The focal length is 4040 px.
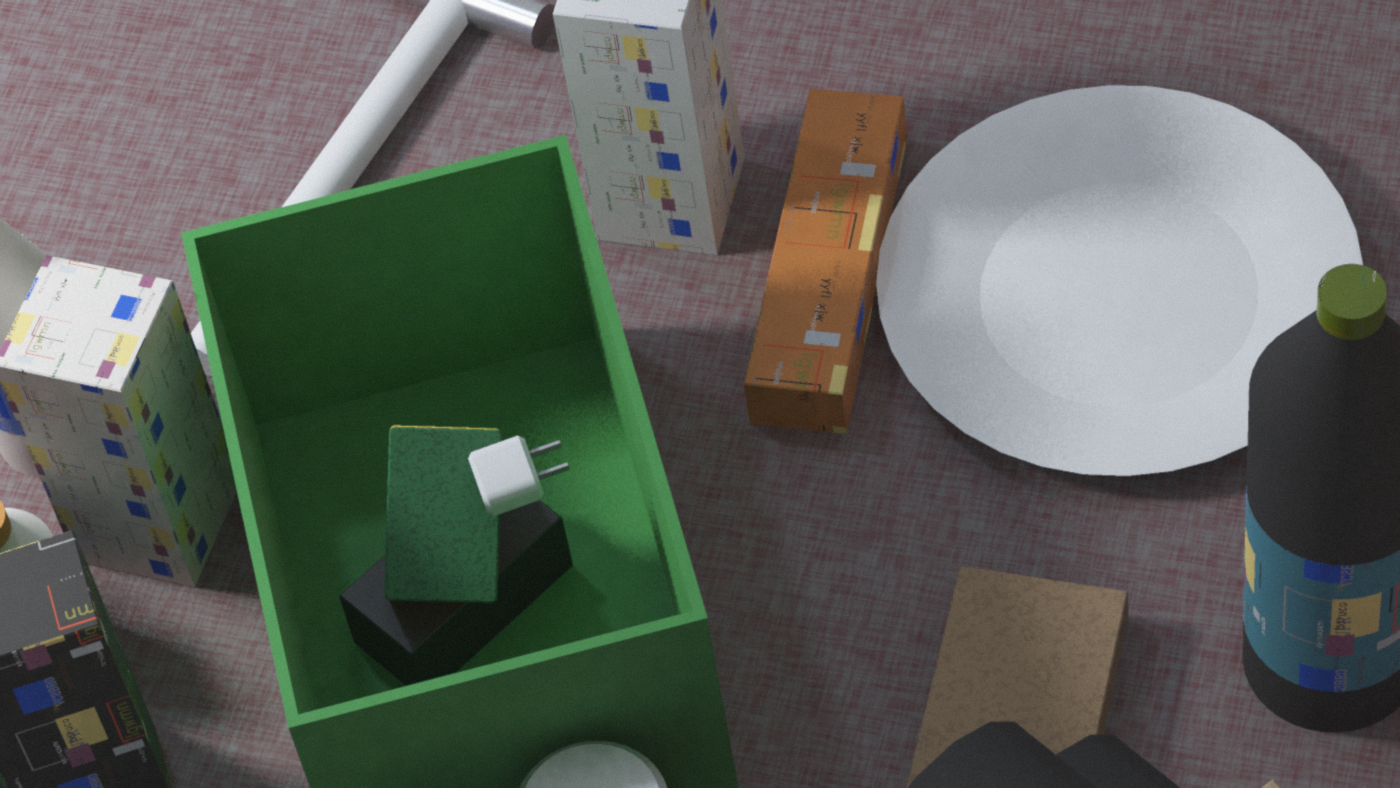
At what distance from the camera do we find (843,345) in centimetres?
211.8

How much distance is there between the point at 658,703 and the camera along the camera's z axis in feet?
6.316

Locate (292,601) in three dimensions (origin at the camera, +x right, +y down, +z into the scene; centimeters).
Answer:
(-20.9, 10.6, 207.4)

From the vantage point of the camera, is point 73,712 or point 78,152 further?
point 78,152

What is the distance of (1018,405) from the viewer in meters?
2.120

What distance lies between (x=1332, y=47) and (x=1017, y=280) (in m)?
0.236

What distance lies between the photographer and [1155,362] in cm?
213.4

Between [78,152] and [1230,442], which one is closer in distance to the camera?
[1230,442]

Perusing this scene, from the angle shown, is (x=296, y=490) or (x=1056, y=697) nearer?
(x=1056, y=697)

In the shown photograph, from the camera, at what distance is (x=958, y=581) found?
6.701ft

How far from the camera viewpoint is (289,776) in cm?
204.6

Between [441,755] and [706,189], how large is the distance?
1.286ft

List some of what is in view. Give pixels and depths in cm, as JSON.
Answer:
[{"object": "box", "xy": [653, 118], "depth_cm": 211.7}, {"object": "sponge", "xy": [439, 517], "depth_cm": 200.9}]

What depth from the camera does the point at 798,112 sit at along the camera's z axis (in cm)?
225.9

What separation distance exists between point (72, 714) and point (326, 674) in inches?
7.01

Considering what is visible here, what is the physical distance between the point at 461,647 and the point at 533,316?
19.8 centimetres

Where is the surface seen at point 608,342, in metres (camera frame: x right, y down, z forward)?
(-0.046, -0.026, 2.041)

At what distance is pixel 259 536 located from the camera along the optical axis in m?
1.929
